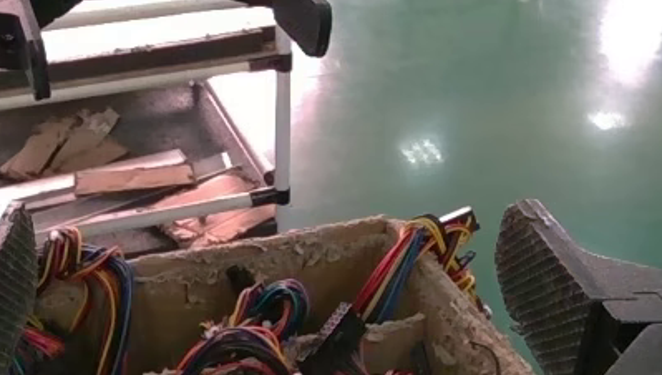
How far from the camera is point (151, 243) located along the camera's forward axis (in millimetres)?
1277

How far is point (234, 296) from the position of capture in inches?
18.60

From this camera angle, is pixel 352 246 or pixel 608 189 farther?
pixel 608 189

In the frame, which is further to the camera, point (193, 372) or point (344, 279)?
point (344, 279)

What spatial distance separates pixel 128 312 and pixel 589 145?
241.9 centimetres

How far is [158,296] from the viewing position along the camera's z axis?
18.04 inches

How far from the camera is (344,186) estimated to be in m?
2.33

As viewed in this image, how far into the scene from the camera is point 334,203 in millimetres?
2250

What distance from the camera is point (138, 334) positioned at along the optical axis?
1.521ft

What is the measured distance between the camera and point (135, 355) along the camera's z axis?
469 mm

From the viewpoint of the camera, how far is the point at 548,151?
2578mm

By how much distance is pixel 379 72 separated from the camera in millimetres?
3112

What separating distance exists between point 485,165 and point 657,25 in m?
1.69

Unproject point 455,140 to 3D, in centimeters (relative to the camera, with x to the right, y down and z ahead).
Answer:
(41.9, -16.4, 261.5)

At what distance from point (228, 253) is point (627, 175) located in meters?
2.24

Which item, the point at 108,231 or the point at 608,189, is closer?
the point at 108,231

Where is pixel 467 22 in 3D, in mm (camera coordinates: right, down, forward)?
(641, -801, 3649)

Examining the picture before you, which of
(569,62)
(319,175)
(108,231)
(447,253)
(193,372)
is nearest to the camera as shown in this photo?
(193,372)

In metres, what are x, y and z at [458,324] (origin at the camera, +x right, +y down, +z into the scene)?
(0.071, 0.079, 0.432)

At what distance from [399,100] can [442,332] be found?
2481mm

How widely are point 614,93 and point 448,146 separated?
32.62 inches

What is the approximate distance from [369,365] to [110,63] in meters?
0.80

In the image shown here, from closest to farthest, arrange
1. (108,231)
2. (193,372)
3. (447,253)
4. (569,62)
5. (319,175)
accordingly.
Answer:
(193,372) < (447,253) < (108,231) < (319,175) < (569,62)
